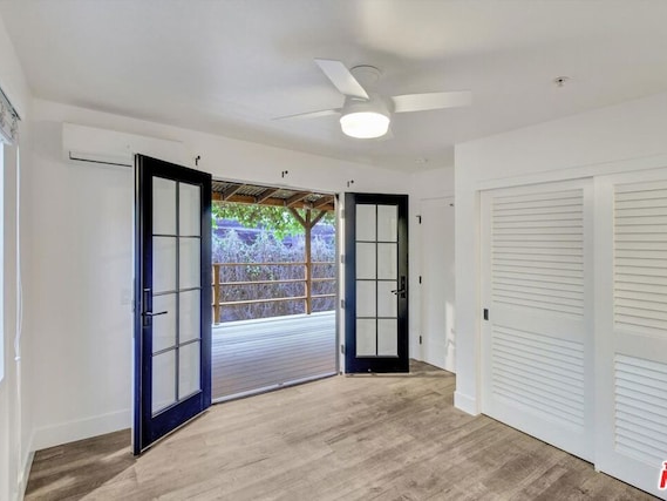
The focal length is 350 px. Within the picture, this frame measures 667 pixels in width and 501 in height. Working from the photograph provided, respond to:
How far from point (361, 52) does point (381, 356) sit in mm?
3358

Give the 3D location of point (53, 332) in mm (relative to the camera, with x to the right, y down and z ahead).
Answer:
(-2033, 596, 2602)

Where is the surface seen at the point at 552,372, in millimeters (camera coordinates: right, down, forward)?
(1706, 948, 2708)

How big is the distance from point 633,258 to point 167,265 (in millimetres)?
3353

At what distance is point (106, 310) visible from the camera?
2789mm

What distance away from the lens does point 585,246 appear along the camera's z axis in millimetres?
2497

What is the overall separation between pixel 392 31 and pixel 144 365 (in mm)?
2646

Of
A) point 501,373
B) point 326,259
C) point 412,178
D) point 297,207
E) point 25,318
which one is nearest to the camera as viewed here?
point 25,318

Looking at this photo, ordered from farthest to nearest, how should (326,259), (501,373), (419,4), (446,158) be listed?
(326,259) > (446,158) > (501,373) > (419,4)

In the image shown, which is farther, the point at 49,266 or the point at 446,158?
the point at 446,158

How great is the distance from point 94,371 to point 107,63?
219cm

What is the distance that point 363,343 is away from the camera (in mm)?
4263

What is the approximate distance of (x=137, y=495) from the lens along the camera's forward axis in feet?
6.95

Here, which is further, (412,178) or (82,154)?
(412,178)

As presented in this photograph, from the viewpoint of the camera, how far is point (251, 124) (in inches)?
116

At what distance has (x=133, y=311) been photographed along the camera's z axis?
2.56m

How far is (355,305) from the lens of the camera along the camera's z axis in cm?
418

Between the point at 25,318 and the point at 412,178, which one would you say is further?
the point at 412,178

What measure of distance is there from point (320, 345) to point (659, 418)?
4085mm

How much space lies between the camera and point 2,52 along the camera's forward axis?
67.0 inches

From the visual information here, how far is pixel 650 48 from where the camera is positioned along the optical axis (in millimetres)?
1698

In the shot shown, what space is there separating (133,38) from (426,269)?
3841mm

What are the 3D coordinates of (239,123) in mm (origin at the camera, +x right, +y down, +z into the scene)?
(-772, -1047, 2932)
